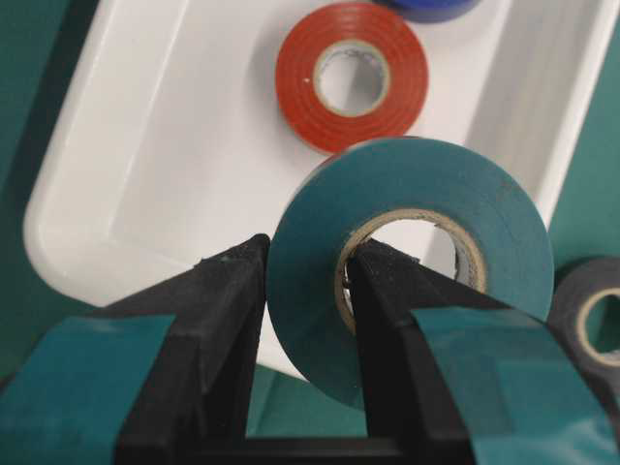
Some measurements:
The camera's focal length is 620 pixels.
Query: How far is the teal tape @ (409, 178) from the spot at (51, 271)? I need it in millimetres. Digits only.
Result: 205
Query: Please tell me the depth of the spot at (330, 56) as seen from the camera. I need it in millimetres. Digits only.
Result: 303
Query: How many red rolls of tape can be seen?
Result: One
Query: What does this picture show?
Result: A gripper with black and teal fingers holds a roll of tape over a white tray, with other rolls of tape nearby on a green surface.
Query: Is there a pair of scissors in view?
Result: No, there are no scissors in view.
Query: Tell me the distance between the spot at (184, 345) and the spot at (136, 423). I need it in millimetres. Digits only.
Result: 16
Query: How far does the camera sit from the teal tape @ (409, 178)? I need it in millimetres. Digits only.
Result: 133
